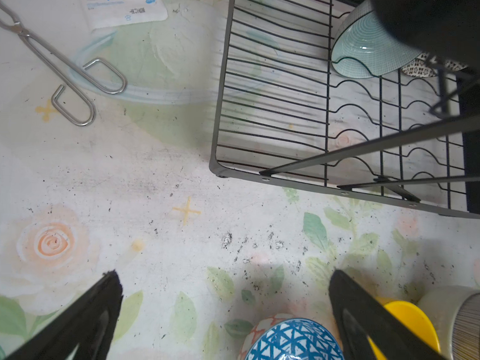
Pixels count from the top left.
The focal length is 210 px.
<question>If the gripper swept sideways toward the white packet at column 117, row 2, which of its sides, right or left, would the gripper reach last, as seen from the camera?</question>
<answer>Left</answer>
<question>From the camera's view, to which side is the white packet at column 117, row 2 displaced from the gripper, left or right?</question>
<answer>Left</answer>
